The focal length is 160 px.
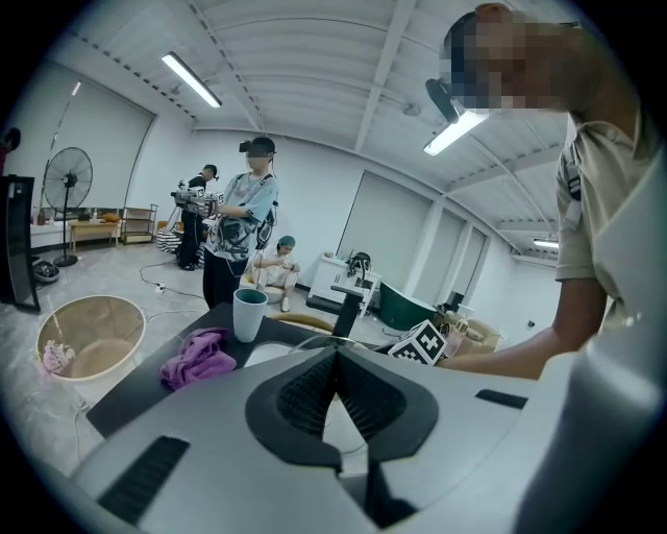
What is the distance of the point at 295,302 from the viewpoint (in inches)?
91.90

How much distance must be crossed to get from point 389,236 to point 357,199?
3.027 feet

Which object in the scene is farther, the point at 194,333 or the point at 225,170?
the point at 225,170

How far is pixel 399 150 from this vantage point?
2.139 m

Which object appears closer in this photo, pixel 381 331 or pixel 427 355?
pixel 427 355

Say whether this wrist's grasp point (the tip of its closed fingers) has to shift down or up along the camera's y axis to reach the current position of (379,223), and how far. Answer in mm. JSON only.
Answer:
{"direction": "up", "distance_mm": 900}

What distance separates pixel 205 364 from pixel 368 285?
2.442 meters

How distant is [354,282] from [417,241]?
1.633 meters

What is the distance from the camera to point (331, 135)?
2.268 metres

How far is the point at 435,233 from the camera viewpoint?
276.4 centimetres

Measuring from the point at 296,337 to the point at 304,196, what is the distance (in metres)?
2.708

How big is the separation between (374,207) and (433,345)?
2.958 m

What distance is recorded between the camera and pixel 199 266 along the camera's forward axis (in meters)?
2.096

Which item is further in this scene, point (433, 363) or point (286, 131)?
point (286, 131)

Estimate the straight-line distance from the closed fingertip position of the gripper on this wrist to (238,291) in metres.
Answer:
0.337

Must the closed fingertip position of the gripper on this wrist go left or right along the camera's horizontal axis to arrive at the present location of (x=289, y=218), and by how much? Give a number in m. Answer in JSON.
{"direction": "left", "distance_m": 0.795}

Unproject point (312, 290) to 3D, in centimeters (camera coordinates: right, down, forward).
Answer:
(-32.4, 36.2, 247.8)

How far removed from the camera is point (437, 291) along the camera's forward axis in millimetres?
3074

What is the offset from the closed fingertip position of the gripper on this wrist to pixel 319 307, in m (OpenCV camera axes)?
(-0.047, 0.065, 0.352)

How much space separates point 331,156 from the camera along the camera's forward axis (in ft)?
8.371

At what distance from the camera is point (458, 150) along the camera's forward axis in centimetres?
153.9

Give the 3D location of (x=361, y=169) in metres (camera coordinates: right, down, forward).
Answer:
(0.533, -1.830, 2.615)

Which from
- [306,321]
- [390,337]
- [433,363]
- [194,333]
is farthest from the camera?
[390,337]

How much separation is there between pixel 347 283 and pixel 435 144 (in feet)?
7.351

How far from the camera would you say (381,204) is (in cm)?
281.7

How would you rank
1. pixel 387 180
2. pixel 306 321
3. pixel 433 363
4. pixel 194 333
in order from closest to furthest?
pixel 433 363
pixel 194 333
pixel 306 321
pixel 387 180

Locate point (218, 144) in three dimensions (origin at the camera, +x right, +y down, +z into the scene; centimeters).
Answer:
(-241.4, -261.8, 236.8)
